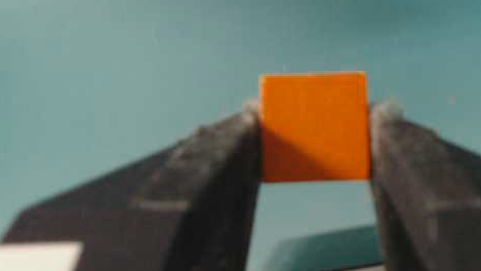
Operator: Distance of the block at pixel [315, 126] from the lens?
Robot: Somewhere near 0.146 m.
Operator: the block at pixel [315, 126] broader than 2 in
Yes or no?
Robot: No
